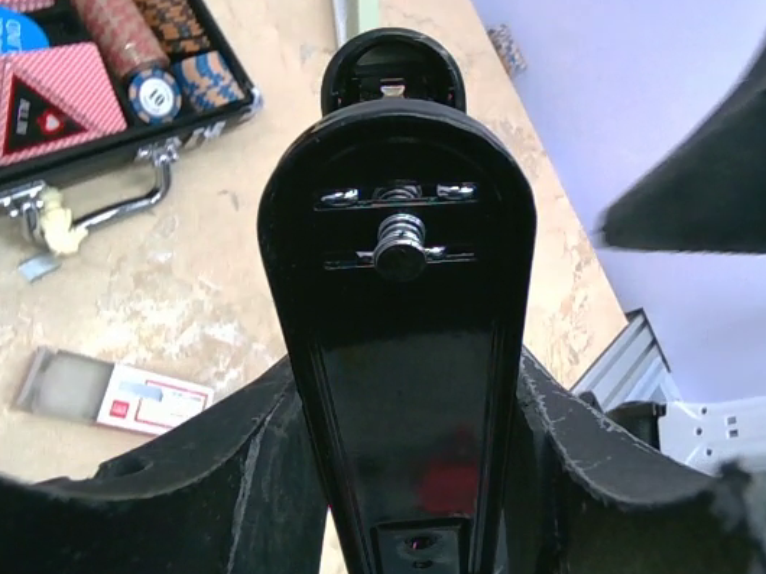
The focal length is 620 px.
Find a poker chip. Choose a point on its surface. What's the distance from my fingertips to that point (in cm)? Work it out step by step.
Where the fingertips would meet: pixel (418, 343), depth ≈ 14.8 cm
Poker chip: pixel (155, 97), depth ≈ 45.3 cm
Ahead = object depth - fingertip depth = 45.3 - 14.8 = 30.5 cm
Right of the fingertips ≈ -21.0 cm
Down from the fingertips ≈ -12.9 cm
Total distance = √(ahead² + right² + down²) = √(30.5² + (-21.0)² + (-12.9)²) = 39.2 cm
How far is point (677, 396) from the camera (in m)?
0.890
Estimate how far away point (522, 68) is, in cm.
87.9
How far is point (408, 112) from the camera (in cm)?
7.5
